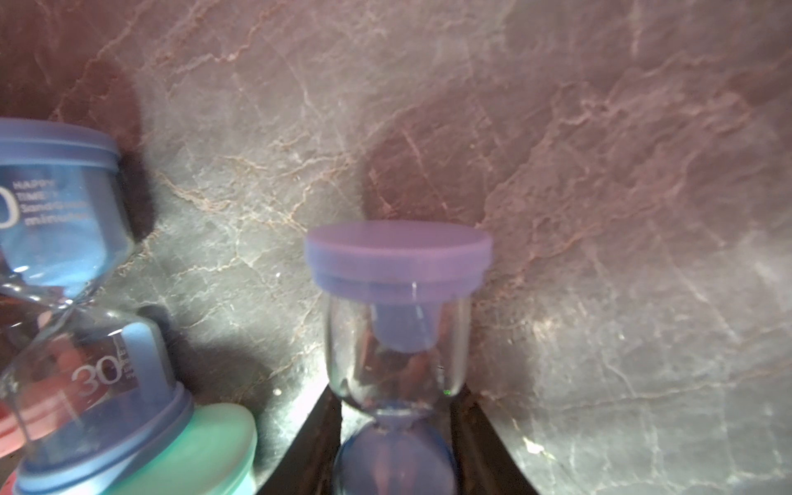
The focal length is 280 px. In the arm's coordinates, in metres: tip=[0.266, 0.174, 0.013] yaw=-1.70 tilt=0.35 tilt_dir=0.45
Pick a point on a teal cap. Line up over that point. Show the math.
Teal cap: at (206, 446)
Spot straight below the gripper: (396, 390)
Offset right in the picture ≈ -0.062 m
Offset up in the picture ≈ -0.014 m
Picture right, in the arm's axes = (cos(yaw), sin(yaw)) = (cos(-1.70), sin(-1.70)) = (-0.129, -0.992)
Picture up, in the arm's axes = (-sin(yaw), cos(yaw)) = (0.992, -0.129)
Move = offset right * picture right + offset up * picture up = -0.062 * (-0.129, -0.992) + (-0.014) * (0.992, -0.129) = (-0.006, 0.063) m
Target = tip + move = (0.266, 0.174) + (-0.006, 0.063) = (0.260, 0.237) m
Length of the move = sqrt((-0.006)^2 + 0.063^2) = 0.063 m
Lined up already (within 0.02 m)? 0.063 >= 0.02, so no
